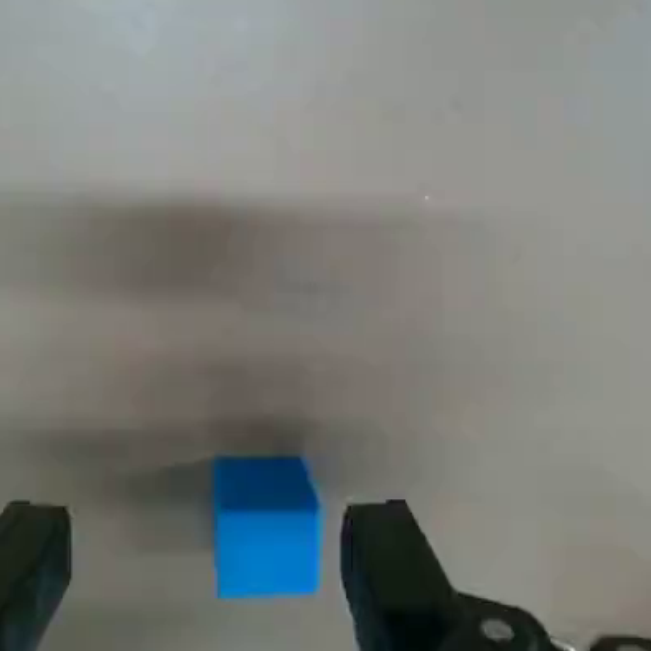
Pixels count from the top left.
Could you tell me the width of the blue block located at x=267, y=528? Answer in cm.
Roughly 3.6 cm.
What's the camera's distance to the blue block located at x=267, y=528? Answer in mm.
208 mm from the camera.
